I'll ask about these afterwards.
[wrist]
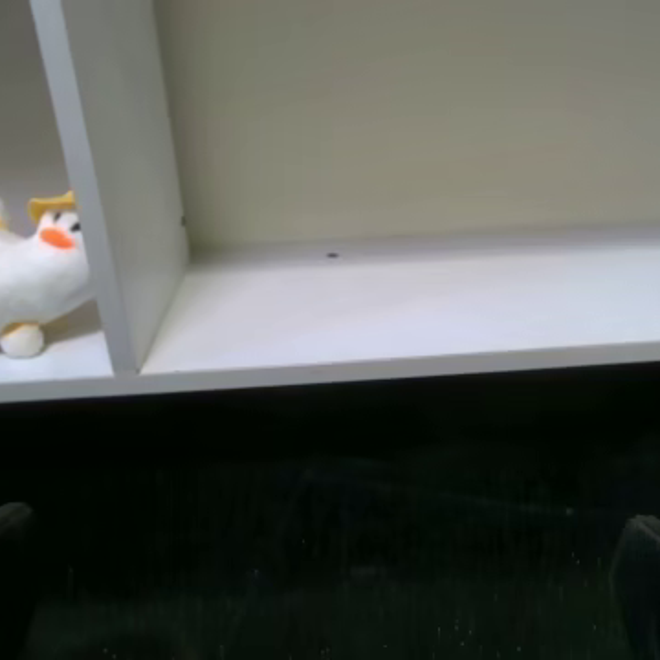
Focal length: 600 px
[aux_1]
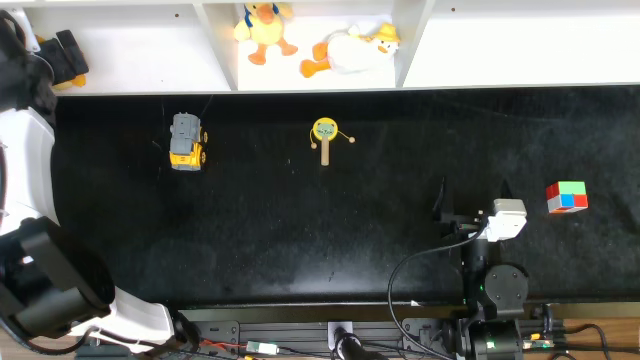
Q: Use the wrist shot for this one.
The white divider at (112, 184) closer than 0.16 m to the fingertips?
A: no
